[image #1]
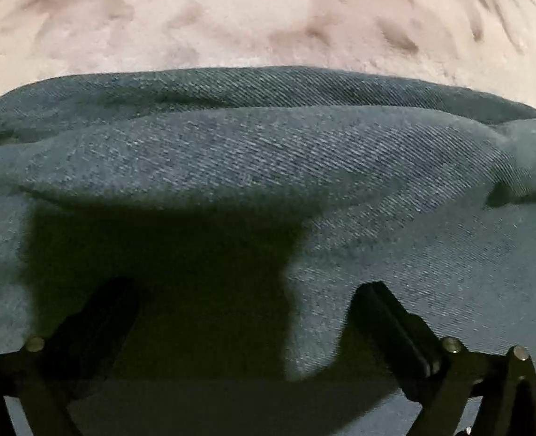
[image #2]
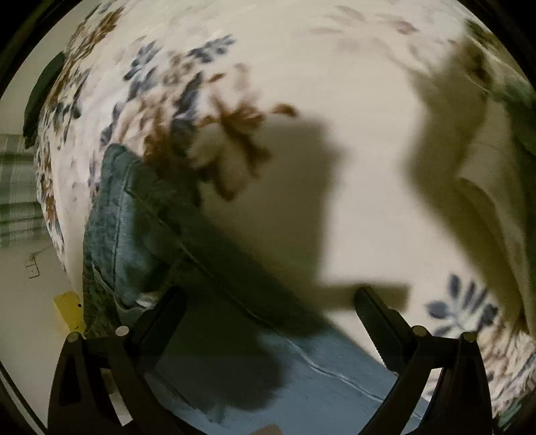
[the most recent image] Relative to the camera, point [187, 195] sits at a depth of 10.3 centimetres.
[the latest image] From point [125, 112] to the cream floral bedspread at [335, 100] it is 15.2 centimetres.
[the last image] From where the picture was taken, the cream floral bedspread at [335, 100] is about 8.3 centimetres away.
